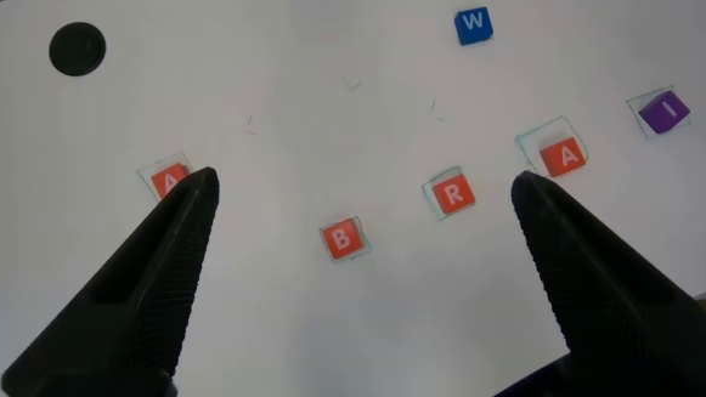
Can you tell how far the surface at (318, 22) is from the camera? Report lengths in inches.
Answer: Approximately 15.9 in.
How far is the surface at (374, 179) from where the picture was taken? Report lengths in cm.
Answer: 38.9 cm from the camera.
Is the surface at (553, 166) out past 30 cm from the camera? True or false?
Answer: true
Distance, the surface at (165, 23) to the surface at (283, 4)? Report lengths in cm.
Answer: I get 12.4 cm.
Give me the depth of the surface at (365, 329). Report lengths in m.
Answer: Approximately 0.373 m.
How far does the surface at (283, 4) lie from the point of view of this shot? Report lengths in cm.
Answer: The surface at (283, 4) sits about 40.3 cm away.
